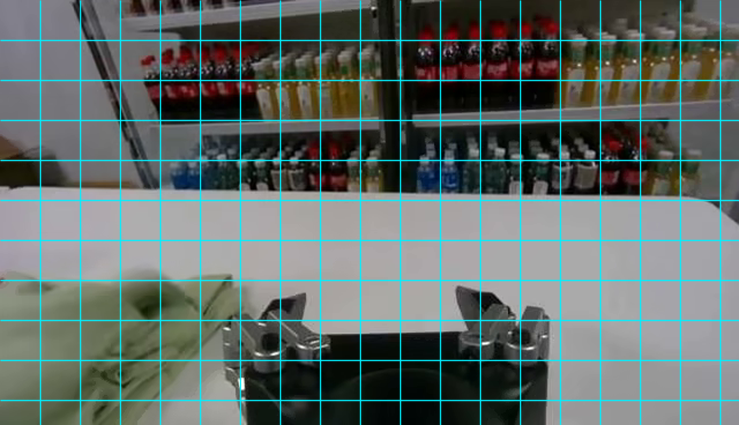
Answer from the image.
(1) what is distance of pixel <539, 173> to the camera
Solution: 122 cm.
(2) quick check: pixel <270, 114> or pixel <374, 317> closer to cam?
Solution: Pixel <374, 317>.
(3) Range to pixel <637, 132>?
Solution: 123 cm.
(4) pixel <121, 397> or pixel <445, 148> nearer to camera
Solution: Pixel <121, 397>.
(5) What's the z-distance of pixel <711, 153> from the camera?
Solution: 139 cm.
